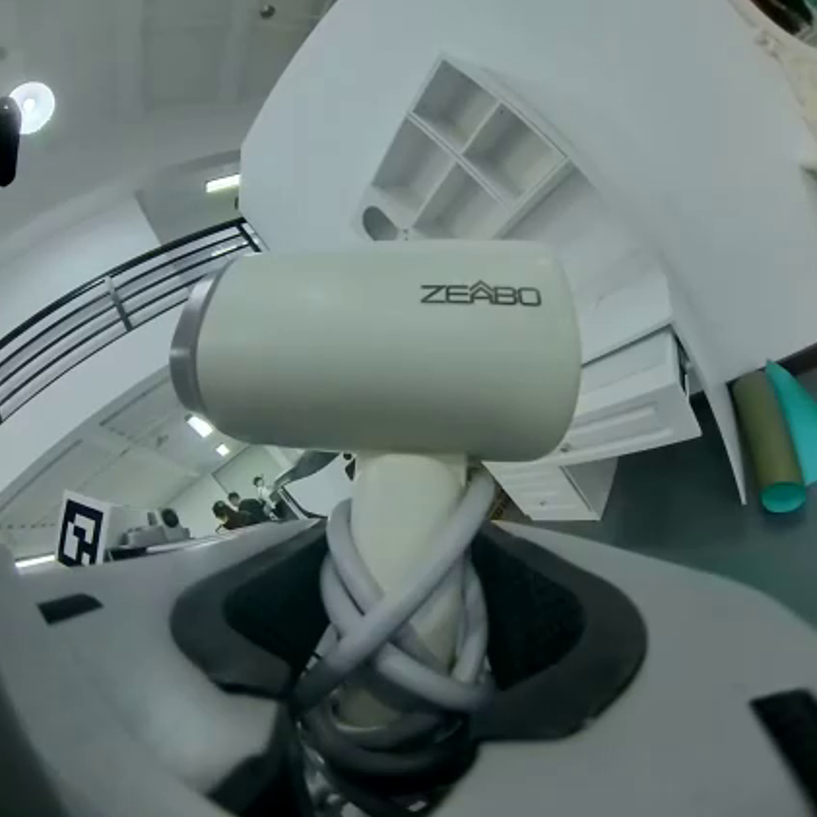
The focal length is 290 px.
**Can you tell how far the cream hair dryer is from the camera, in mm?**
80 millimetres

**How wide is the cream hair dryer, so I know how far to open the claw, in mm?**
69 millimetres

